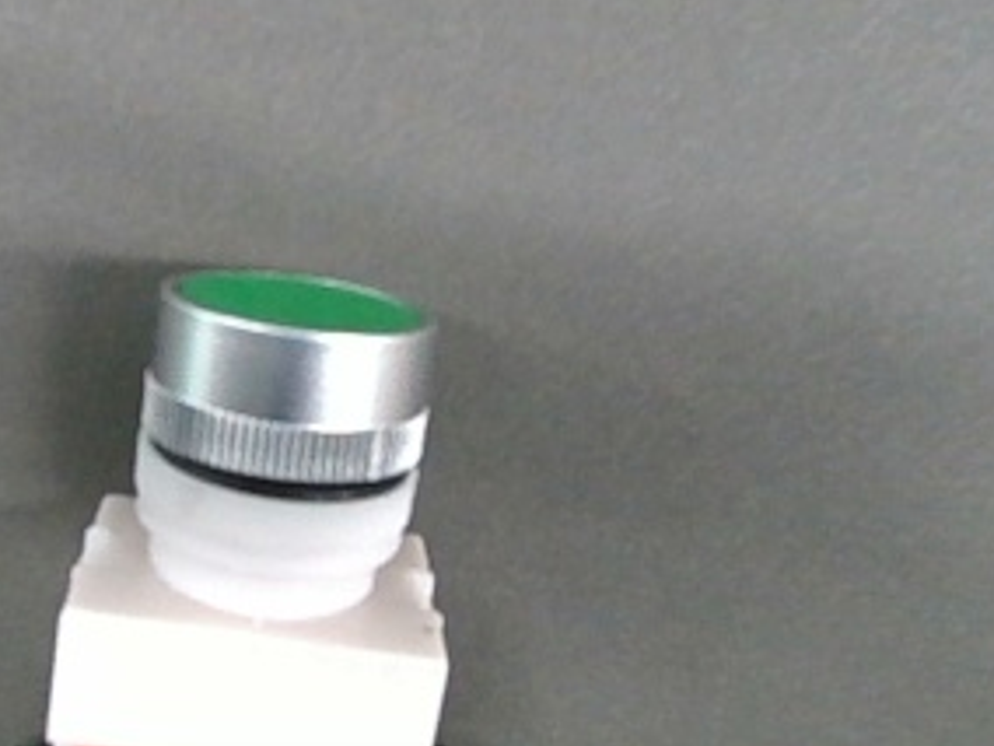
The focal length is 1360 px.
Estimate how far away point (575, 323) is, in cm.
14.9
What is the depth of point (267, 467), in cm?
12.6
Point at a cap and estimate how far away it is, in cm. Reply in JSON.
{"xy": [288, 376], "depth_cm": 12.4}
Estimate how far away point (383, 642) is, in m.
0.132
